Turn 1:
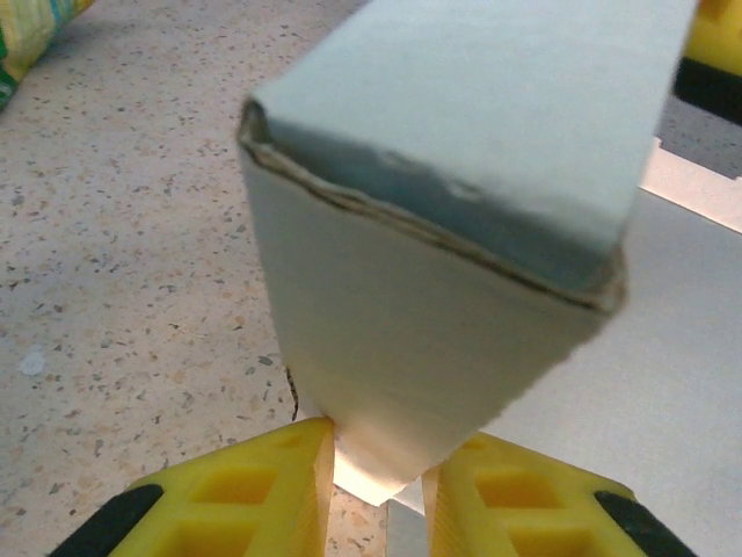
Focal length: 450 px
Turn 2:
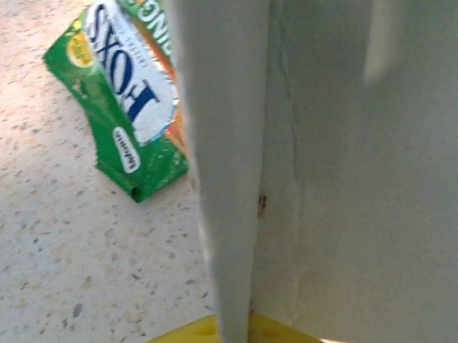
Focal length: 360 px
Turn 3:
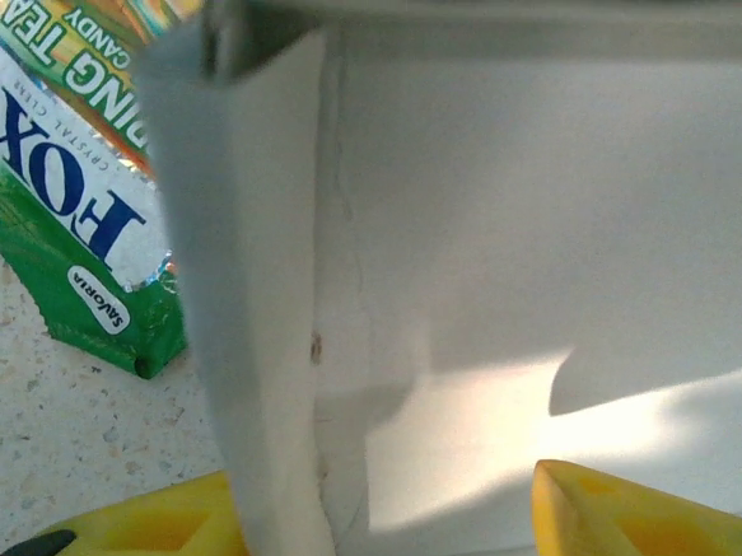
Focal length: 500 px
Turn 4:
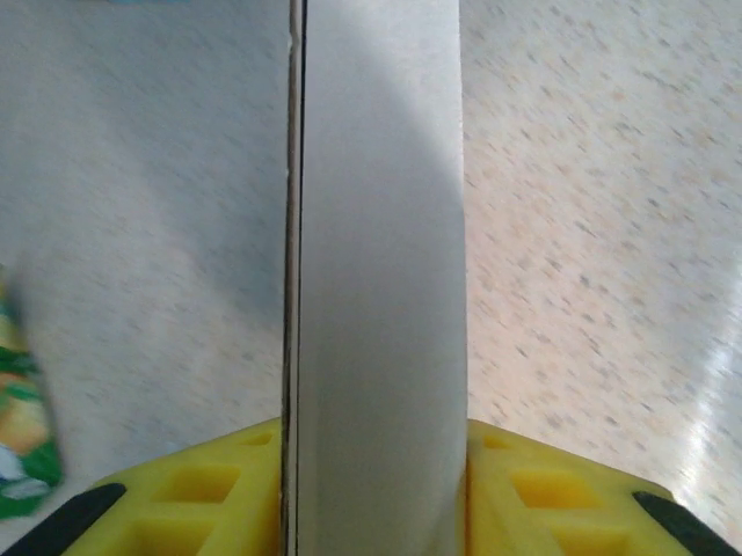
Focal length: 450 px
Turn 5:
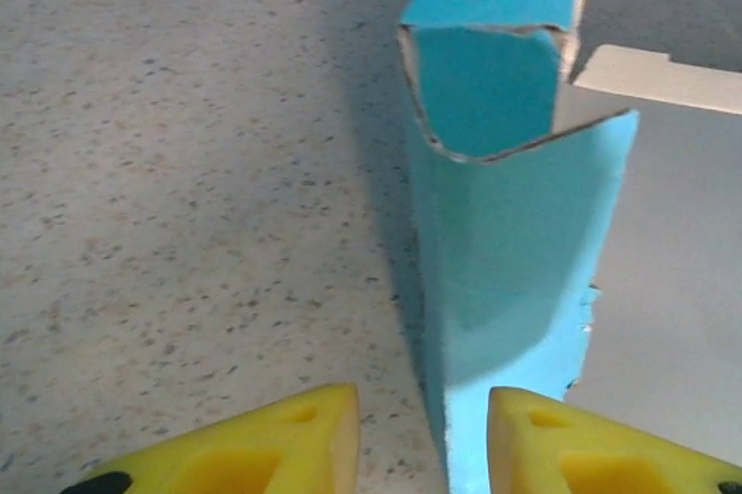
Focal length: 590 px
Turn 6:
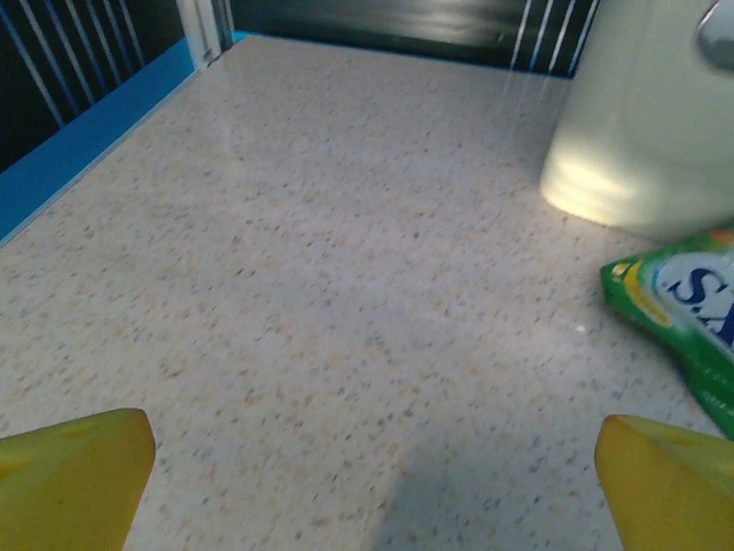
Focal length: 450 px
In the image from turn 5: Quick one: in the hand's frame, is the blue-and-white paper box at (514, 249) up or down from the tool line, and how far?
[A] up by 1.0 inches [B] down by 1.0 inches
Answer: A
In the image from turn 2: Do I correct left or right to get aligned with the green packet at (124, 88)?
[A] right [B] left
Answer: B
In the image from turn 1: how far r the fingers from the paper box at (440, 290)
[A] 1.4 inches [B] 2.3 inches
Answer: B
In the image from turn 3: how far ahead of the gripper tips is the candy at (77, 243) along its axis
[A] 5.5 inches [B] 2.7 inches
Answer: B
